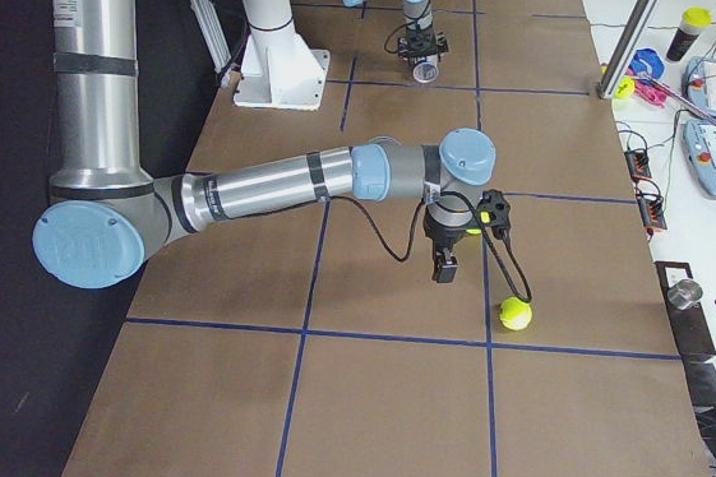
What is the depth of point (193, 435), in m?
0.909
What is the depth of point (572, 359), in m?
0.987
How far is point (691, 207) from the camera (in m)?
1.337
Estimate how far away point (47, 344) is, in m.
0.936
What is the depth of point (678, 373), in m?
0.969
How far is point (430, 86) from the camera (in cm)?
146.9
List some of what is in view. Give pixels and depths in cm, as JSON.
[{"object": "spare yellow tennis ball", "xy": [624, 88], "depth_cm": 155.1}, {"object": "blue and pink cloth", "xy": [648, 61], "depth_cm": 168.0}, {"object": "dark bottle with yellow lid", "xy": [693, 19], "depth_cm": 155.9}, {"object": "small metal cup", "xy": [683, 295], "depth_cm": 107.7}]
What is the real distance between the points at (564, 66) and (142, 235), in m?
1.356
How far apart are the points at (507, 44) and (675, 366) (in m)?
1.085
